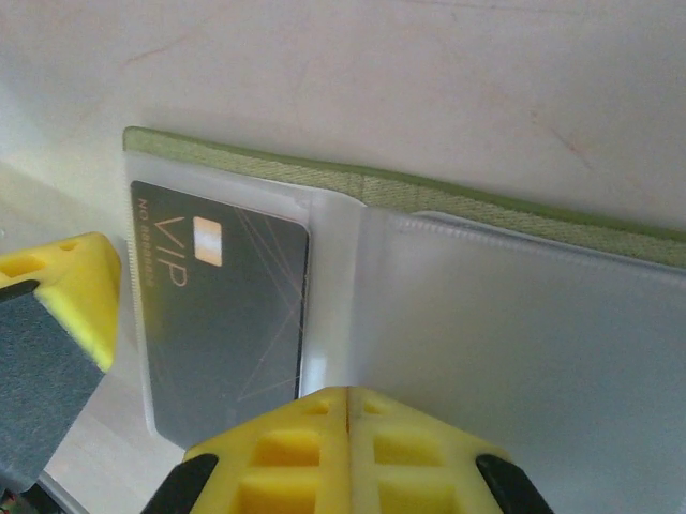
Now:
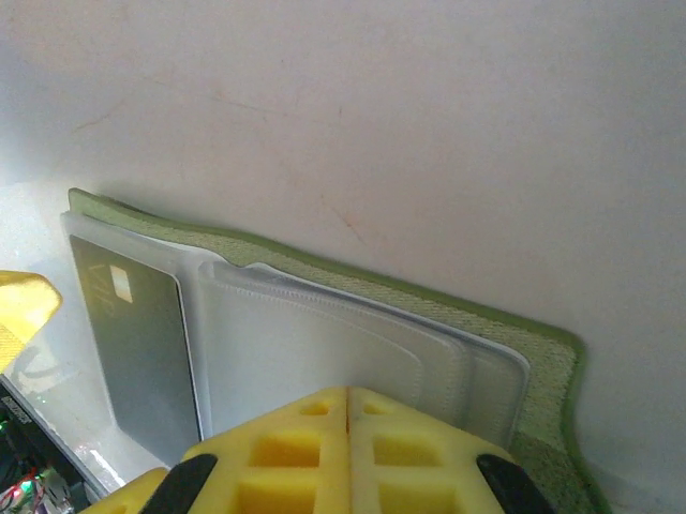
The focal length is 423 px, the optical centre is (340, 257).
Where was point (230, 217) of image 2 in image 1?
[367, 156]
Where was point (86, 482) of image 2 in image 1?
[65, 510]
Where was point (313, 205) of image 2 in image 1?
[515, 127]
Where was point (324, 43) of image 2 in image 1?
out of view
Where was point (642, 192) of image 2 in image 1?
out of view
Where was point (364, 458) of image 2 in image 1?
on the gripper
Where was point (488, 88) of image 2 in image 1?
out of view
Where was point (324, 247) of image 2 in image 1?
[521, 183]
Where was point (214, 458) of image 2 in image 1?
on the gripper
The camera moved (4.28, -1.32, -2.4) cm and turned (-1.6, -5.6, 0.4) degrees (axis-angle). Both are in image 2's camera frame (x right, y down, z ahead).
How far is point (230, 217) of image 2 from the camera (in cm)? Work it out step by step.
Match in image 1: (367, 156)
Lens distortion: small
With the camera's turn undone = (367, 156) rotated by (1.6, 5.6, -0.4) degrees = (408, 142)
Parallax in x = 408 - 230 = 178 px
Pixels from centre = 408 - 340 = 68 px
Depth = (focal length * move right - pixels from centre * move ahead) / parallax = (423 * 4.28 - 68 * (-2.4)) / 178 = (1810.44 - (-163.2)) / 178 = 1973.64 / 178 = 11.1 cm
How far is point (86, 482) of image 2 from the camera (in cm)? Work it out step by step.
Match in image 1: (65, 510)
Lens distortion: small
With the camera's turn undone = (65, 510) rotated by (1.6, 5.6, -0.4) degrees = (126, 483)
Parallax in x = 126 - 86 = 40 px
Pixels from centre = 126 - 340 = -214 px
Depth = (focal length * move right - pixels from centre * move ahead) / parallax = (423 * 4.28 - (-214) * (-2.4)) / 40 = (1810.44 - 513.6) / 40 = 1296.84 / 40 = 32.4 cm
